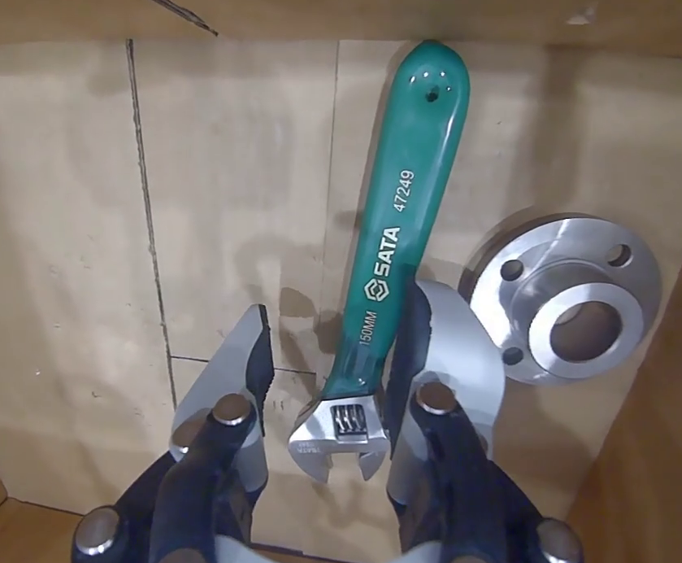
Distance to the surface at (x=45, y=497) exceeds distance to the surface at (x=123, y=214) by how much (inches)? 2.3 in
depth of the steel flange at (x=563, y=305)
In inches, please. 4.0 in
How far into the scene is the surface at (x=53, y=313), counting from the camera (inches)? 6.0 in
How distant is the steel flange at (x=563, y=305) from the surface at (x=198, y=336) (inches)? 4.9 in
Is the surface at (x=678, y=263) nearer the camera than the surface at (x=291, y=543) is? Yes
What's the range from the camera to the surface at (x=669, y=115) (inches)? 4.2 in
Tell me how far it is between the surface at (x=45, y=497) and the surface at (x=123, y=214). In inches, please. 6.9 in
